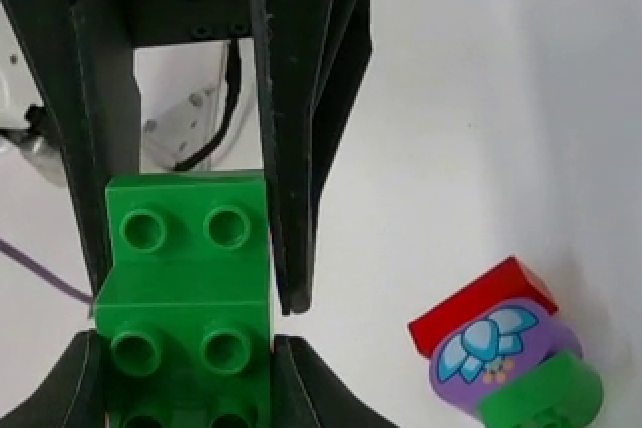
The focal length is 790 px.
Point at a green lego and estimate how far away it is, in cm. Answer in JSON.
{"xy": [183, 301], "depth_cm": 13.9}
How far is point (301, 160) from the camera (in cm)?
15.1
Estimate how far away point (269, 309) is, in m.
0.138
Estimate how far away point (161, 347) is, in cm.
13.9
